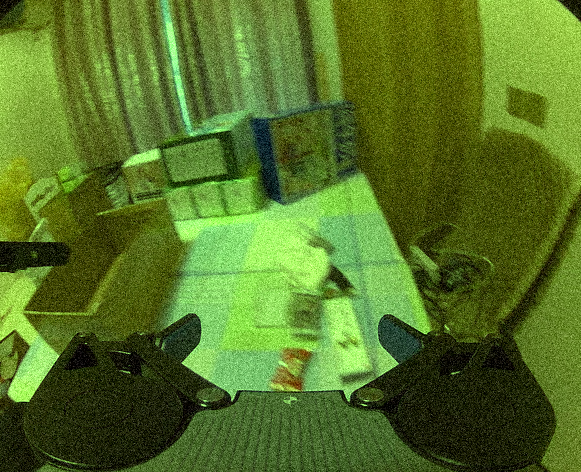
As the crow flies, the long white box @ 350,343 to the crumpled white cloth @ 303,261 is 175 mm.
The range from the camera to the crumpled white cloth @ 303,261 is 466 mm.
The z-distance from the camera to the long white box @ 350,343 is 335 mm.
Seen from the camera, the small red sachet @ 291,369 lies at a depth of 328 mm.
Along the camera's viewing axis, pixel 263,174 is 707 mm out.
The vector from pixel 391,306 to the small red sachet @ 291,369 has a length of 189 mm.
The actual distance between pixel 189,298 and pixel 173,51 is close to 1548 mm.
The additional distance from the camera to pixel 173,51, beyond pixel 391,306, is 781 mm.
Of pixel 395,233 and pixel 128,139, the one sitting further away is pixel 128,139.
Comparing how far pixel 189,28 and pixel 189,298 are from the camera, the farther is pixel 189,28.
